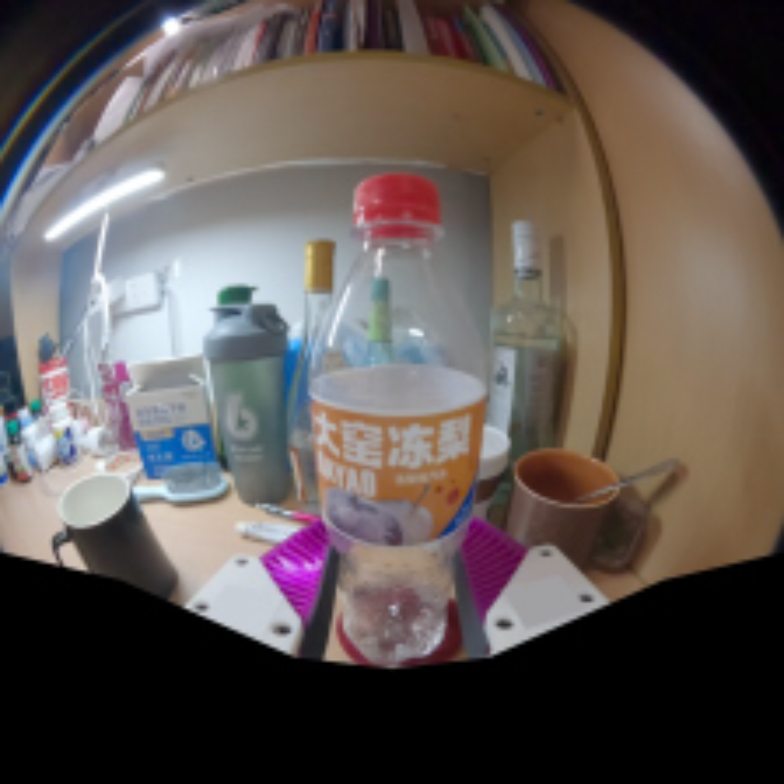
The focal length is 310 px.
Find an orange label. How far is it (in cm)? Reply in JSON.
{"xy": [383, 481], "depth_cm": 8.2}
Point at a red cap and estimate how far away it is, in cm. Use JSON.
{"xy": [386, 197], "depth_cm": 7.7}
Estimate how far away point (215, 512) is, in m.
0.291
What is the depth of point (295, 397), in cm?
30.5
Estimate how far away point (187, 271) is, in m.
0.497
